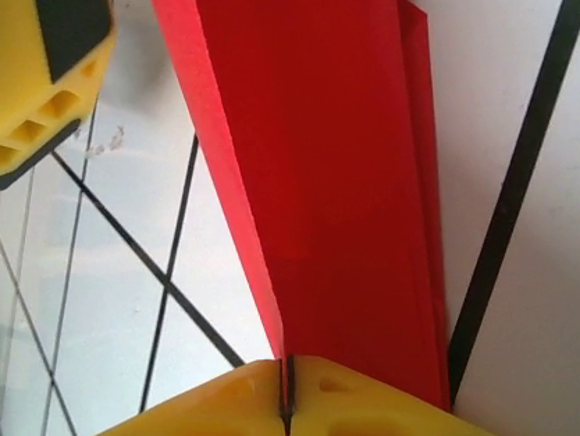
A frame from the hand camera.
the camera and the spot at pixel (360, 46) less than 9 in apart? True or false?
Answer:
true
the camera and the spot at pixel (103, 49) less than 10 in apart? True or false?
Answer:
true
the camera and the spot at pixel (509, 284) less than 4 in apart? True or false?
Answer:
true
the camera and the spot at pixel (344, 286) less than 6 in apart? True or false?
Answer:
true
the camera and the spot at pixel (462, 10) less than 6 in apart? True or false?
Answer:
true
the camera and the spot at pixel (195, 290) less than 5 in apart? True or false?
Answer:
false
